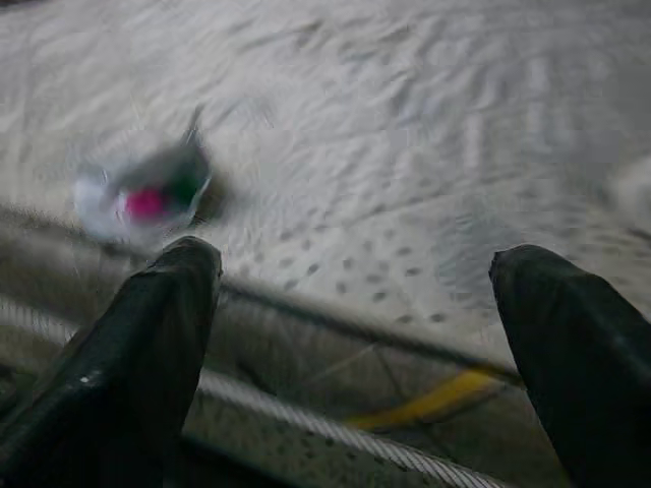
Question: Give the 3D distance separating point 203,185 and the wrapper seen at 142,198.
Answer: 4 cm.

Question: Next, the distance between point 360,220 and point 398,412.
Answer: 12 cm.

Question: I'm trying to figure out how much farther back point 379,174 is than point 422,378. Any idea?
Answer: 11 cm.

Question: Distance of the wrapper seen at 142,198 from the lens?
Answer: 27 cm.

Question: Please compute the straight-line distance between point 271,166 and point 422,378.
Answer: 20 cm.

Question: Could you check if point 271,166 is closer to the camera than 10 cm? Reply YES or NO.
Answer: NO.

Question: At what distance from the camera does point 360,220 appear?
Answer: 28 cm.

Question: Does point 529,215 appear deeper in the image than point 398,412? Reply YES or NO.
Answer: YES.

